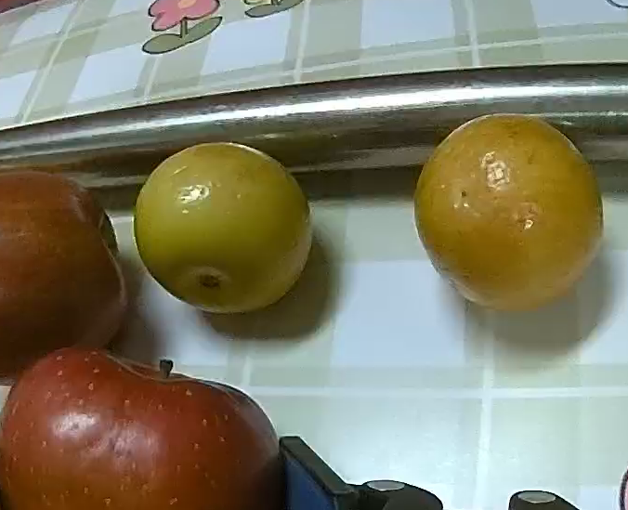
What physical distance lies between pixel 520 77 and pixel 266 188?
77 mm

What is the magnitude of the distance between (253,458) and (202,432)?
0.011 meters

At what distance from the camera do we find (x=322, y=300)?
0.196 m

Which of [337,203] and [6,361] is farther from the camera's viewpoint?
[337,203]

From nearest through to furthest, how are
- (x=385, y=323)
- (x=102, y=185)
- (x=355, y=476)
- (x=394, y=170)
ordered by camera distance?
(x=355, y=476) → (x=385, y=323) → (x=394, y=170) → (x=102, y=185)

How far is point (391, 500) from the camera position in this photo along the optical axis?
0.098 meters

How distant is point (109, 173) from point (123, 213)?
0.016 m

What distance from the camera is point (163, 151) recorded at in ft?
0.716

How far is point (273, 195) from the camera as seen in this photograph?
17.6cm

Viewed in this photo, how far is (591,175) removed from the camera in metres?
0.155

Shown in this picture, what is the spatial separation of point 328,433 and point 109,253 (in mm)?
77

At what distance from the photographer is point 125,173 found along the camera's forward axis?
0.227 m

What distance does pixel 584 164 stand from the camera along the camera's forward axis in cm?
15.4

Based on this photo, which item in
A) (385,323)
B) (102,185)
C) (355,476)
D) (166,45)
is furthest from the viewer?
(166,45)

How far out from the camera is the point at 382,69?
9.48 inches

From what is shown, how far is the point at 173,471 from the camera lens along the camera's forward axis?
10.9 centimetres

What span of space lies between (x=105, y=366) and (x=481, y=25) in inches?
7.29

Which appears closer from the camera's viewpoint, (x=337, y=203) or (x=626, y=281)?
(x=626, y=281)

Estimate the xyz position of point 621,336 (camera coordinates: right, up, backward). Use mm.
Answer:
(80, -19, -165)

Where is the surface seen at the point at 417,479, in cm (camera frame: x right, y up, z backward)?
(2.7, -5.3, -16.1)

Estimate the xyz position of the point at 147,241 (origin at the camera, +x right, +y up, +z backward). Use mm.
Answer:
(-44, 4, -182)

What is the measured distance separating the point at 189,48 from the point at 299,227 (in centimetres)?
13.9

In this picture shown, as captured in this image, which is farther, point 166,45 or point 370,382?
point 166,45
